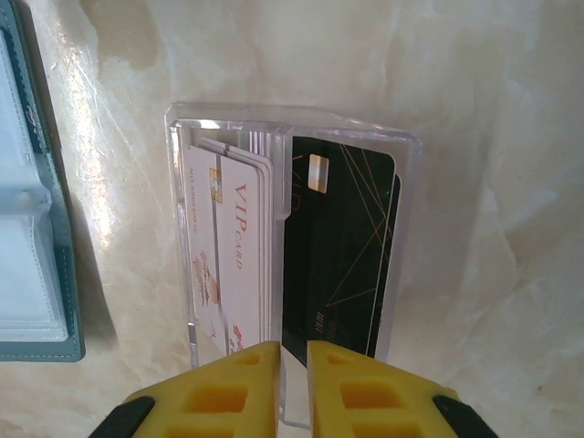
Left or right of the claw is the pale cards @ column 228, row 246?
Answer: Looks like left.
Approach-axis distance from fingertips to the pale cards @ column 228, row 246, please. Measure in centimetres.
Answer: About 4 cm along the axis.
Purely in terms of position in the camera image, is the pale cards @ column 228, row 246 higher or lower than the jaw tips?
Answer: The pale cards @ column 228, row 246 is higher in the camera image.
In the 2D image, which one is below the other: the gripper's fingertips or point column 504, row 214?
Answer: The gripper's fingertips appear below point column 504, row 214 in the 2D image.
